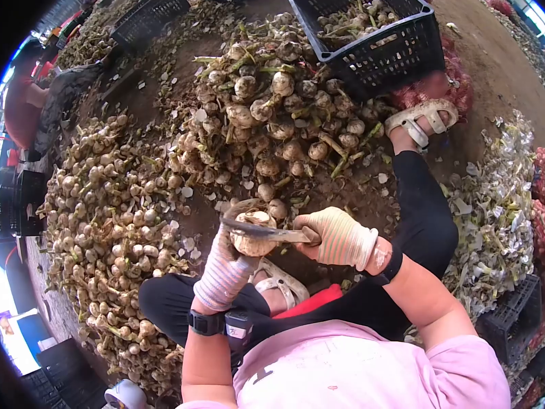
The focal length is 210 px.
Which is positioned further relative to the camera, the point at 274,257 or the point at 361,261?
the point at 274,257

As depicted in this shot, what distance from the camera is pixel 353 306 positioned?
0.37 m

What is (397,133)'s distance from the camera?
0.51 meters

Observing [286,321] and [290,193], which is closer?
[286,321]

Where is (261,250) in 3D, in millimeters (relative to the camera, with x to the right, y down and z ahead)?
(-13, 54, 246)

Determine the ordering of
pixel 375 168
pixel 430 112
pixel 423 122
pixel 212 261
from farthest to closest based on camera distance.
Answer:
pixel 375 168
pixel 423 122
pixel 430 112
pixel 212 261

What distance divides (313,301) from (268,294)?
129mm

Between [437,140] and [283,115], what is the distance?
0.58 meters

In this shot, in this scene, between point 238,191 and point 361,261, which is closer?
point 361,261

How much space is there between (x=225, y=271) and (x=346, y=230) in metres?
0.17

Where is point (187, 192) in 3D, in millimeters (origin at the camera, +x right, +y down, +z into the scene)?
(-292, -44, 681)

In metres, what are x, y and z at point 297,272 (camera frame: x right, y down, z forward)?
(0.074, 0.212, 0.624)

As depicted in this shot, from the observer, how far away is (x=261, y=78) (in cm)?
44.8

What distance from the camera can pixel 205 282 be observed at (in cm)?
24.9

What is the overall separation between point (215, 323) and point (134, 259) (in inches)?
21.66

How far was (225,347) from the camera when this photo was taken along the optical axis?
0.25 m

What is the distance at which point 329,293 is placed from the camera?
455 mm

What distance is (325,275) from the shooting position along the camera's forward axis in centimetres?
61.2

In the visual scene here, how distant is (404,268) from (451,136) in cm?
68.6

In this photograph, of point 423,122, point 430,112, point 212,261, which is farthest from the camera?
point 423,122

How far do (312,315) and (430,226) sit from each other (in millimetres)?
300

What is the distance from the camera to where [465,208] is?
0.47 meters

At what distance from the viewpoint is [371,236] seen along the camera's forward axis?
0.869 ft
